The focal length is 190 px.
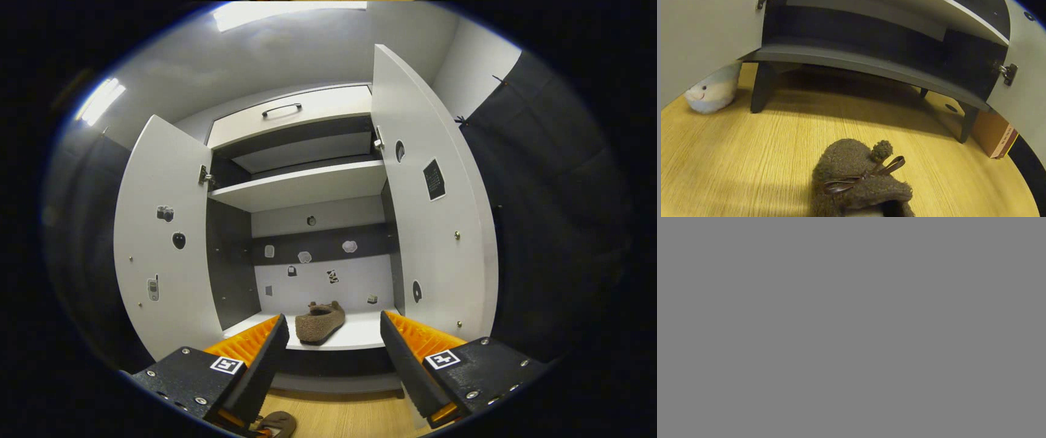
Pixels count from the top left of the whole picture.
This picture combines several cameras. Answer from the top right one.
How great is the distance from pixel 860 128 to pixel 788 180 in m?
0.174

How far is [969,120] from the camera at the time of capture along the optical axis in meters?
0.377

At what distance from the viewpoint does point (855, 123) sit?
338 mm

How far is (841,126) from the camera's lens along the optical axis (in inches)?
12.65

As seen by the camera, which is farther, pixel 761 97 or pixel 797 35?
pixel 797 35

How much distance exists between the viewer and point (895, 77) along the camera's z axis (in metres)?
0.294

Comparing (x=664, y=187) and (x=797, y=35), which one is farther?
(x=797, y=35)

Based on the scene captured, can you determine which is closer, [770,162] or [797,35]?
[770,162]

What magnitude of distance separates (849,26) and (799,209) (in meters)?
0.516

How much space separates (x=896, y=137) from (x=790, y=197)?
232 millimetres

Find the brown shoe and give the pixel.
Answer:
(858, 210)

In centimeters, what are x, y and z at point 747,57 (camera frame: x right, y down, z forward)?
(-15.8, -10.0, 24.6)

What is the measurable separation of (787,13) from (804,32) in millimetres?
86

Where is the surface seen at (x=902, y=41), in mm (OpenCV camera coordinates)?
(162, -244, 530)

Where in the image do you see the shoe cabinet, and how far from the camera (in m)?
[861, 58], 0.314 m

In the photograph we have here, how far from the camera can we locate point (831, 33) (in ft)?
1.614

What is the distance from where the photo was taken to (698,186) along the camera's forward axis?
0.139 meters

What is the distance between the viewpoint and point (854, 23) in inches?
19.08

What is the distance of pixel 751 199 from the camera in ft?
0.502

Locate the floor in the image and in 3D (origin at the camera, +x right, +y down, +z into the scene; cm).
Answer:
(690, 170), at (-21.1, 7.9, 15.3)
